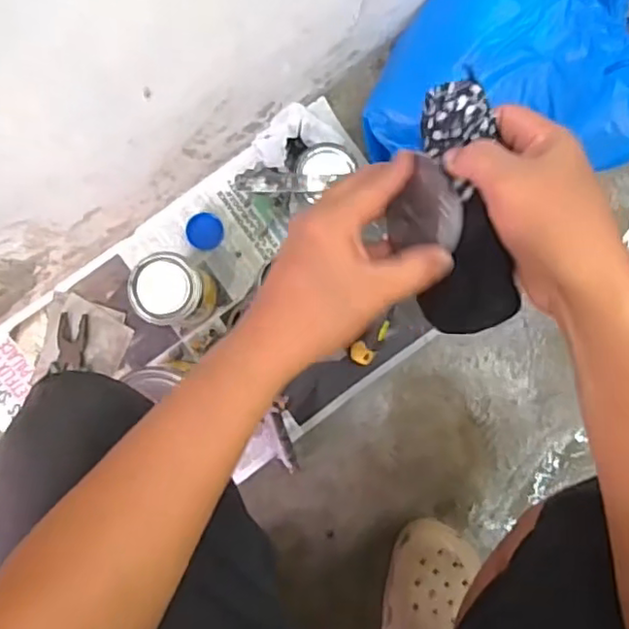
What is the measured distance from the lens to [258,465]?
2.485 ft

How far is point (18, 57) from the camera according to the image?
354 millimetres

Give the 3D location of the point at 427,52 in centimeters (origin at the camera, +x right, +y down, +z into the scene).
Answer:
(11.8, -27.4, 65.9)

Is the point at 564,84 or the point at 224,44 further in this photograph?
the point at 564,84

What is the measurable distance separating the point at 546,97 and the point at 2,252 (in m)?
0.54

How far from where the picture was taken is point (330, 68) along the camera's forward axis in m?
0.70

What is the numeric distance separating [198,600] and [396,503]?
39.3cm

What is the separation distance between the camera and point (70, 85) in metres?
0.41

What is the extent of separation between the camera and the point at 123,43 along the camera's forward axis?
400mm

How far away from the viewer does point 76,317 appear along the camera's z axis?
0.75 meters

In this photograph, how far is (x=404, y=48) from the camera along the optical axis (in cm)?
67.8

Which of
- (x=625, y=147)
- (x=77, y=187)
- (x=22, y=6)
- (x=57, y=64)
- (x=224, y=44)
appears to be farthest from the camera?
(x=625, y=147)

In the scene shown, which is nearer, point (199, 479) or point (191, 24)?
point (199, 479)

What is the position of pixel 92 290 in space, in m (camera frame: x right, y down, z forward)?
(-0.267, -0.029, 0.758)

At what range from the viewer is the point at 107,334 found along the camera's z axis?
2.491 ft

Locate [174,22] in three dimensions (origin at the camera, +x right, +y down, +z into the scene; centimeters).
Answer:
(-9.3, -19.3, 41.7)

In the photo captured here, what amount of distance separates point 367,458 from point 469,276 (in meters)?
0.42

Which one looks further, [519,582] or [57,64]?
[519,582]

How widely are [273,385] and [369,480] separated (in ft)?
1.40

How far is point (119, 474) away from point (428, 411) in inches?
19.23

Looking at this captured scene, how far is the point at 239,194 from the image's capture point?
2.501 feet

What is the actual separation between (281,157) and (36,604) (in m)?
0.55

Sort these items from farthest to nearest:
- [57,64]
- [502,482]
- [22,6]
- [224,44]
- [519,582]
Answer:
[502,482] → [224,44] → [519,582] → [57,64] → [22,6]
